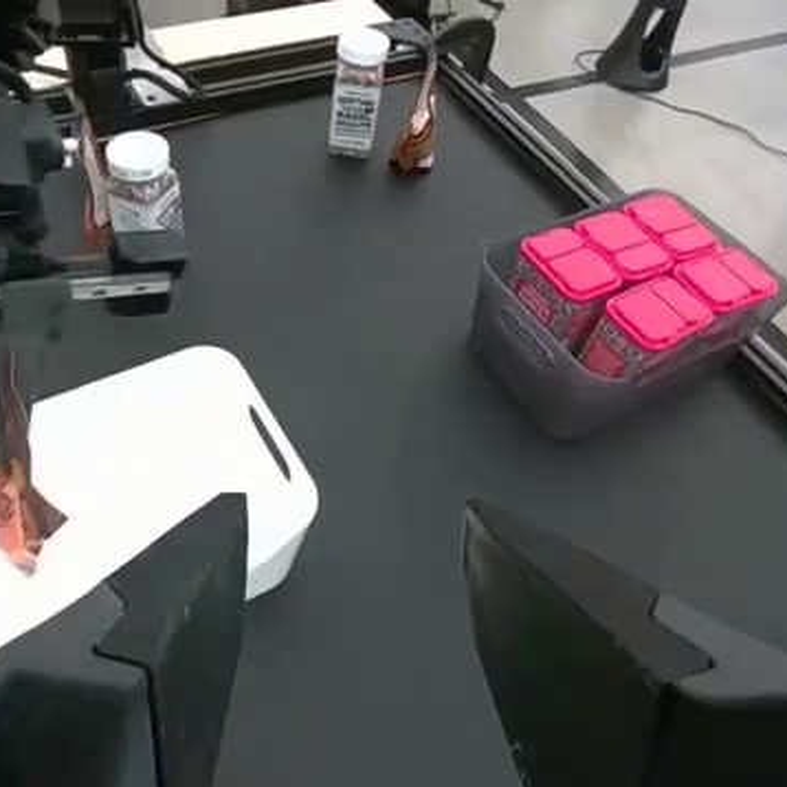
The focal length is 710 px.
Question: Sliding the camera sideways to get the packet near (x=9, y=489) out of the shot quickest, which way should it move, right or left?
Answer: right

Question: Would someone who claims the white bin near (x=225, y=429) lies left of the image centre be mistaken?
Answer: no

